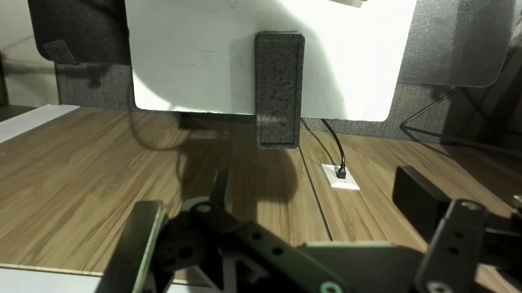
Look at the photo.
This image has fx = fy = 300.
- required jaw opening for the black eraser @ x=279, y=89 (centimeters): 5
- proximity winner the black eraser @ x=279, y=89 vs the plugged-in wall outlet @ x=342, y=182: black eraser
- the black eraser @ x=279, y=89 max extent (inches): 5
